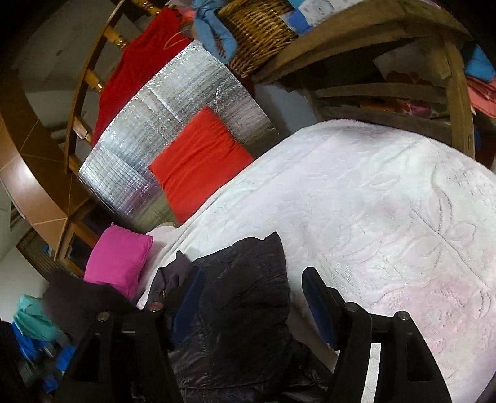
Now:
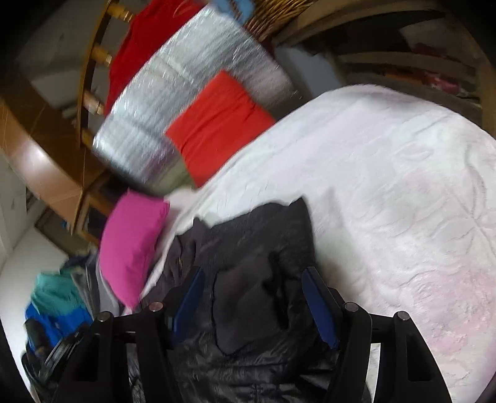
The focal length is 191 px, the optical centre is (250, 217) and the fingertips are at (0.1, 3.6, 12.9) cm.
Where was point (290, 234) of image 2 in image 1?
[266, 265]
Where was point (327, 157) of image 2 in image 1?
[301, 193]
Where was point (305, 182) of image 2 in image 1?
[281, 217]
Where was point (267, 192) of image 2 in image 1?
[245, 228]
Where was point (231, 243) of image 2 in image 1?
[212, 277]
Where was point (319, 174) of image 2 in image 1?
[293, 210]
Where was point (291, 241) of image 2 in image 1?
[267, 272]
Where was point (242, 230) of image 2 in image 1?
[223, 263]
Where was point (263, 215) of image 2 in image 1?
[240, 249]
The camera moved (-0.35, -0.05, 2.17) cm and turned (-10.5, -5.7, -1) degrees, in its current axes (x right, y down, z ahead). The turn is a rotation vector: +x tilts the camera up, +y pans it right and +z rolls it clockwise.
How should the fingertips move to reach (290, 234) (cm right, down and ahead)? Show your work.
Same point in image 1: (266, 265)
Lens distortion: small
Without the rotation = (266, 265) rotated by (10.5, 5.7, 1) degrees = (284, 230)
Shift in x = 284 - 290 = -6 px, too small to triangulate
Estimated depth ~ 20.6 cm
Right of the camera = (x - centre x) * depth / focal length = (290 - 250) * 20.6 / 191 = 4.3 cm
Down from the camera = (y - centre y) * depth / focal length = (234 - 217) * 20.6 / 191 = 1.8 cm
Offset = (right, down, depth) - fingertips = (4.3, 1.8, 20.6) - (0.1, 3.6, 12.9) = (4.2, -1.8, 7.7) cm
Is that point where the fingertips would close? no
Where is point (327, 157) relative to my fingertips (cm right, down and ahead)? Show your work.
Same point in image 1: (301, 193)
Lens distortion: small
Without the rotation = (301, 193) rotated by (10.5, 5.7, 1) degrees = (325, 156)
Shift in x = 325 - 327 = -2 px, too small to triangulate
Estimated depth ~ 30.2 cm
Right of the camera ~ 13.4 cm
Down from the camera ~ -10.5 cm
Offset = (right, down, depth) - fingertips = (13.4, -10.5, 30.2) - (0.1, 3.6, 12.9) = (13.3, -14.1, 17.3) cm
Is that point where the fingertips would close? no
